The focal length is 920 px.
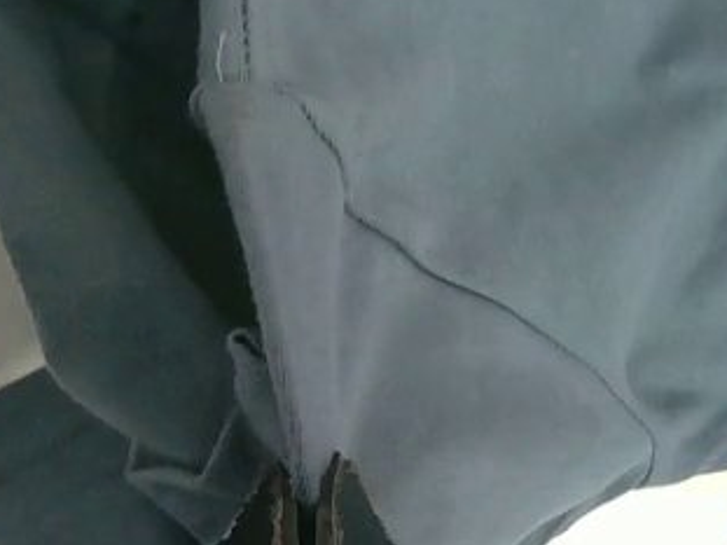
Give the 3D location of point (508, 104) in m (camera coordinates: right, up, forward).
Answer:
(0.041, 0.048, 0.271)

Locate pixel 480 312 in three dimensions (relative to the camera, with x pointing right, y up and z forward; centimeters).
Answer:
(3.3, -1.2, 26.7)

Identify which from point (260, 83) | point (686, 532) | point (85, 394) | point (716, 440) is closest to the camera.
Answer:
point (85, 394)

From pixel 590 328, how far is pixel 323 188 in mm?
110

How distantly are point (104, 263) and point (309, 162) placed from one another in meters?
0.058

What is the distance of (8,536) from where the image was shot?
0.186m

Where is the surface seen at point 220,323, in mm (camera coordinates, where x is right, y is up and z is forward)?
(-31, -12, 201)

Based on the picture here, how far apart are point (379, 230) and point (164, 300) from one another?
0.072 meters

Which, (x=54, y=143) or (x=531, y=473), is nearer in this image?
(x=54, y=143)

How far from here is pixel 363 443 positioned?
0.232 m

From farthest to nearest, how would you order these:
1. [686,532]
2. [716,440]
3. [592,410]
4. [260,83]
[686,532]
[716,440]
[592,410]
[260,83]

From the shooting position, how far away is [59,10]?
0.198 metres

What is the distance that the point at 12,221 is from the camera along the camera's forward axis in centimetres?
18.3

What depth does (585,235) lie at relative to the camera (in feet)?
0.938

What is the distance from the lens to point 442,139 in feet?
0.848

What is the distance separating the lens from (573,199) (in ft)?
0.928

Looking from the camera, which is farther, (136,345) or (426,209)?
(426,209)

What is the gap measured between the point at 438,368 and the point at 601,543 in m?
0.132

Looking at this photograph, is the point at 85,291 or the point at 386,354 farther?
the point at 386,354

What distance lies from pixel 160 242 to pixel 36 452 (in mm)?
53

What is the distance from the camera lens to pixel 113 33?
20.4 centimetres

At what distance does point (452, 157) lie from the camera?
26.1 centimetres

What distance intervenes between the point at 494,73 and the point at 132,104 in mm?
109
